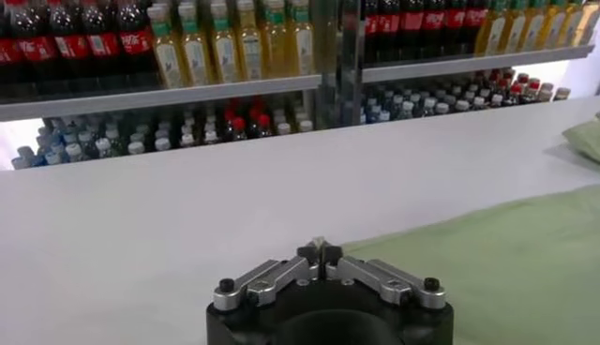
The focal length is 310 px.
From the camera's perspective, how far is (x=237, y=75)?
2.791ft

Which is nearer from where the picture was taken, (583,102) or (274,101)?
(583,102)

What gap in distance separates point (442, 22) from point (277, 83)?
53.0cm

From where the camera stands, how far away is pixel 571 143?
13.99 inches

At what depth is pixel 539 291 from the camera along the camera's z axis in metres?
0.20

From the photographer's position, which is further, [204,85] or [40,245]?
[204,85]

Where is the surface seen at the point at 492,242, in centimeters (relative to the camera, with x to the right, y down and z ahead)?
(14.7, 4.9, 23.4)

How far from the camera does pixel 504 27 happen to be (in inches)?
38.35

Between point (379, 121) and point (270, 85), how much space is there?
38.7 cm

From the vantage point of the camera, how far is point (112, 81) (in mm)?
790

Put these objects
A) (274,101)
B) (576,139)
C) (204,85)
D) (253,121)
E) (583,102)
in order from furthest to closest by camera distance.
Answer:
(274,101) > (253,121) > (204,85) > (583,102) > (576,139)

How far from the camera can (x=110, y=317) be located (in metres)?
0.19

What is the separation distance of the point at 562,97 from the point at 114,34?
147.4cm

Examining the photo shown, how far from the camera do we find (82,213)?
0.28 metres

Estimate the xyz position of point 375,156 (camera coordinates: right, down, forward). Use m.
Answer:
(0.084, -0.024, 0.346)

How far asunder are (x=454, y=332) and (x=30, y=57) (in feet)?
3.18

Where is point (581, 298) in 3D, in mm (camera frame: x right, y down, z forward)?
(178, 77, 195)

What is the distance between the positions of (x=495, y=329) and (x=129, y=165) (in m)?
0.36

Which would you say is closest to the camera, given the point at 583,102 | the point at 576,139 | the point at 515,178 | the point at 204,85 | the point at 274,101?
the point at 515,178

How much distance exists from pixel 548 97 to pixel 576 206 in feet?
3.70

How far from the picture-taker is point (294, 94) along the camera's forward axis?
1.13 meters

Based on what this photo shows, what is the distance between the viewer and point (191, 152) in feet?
1.19

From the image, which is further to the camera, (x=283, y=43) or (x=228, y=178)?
(x=283, y=43)
